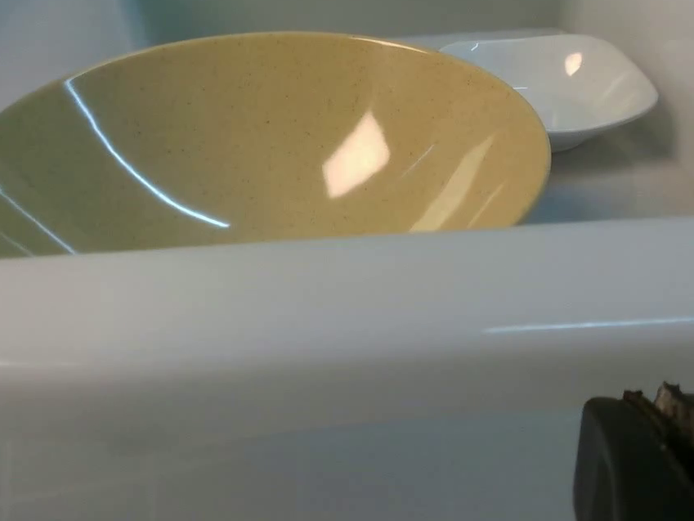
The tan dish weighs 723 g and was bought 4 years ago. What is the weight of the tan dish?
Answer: The tan dish weighs 723 g.
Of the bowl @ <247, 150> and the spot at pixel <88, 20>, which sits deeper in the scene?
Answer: the spot at pixel <88, 20>
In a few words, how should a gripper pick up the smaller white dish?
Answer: Gently, by its rim
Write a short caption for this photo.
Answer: Glossy dishes behind a white ledge
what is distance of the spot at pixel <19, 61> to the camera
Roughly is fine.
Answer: I'd estimate 14 inches.
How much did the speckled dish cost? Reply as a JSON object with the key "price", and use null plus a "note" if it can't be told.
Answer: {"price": null, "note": "The photo doesn't show what the dish cost."}
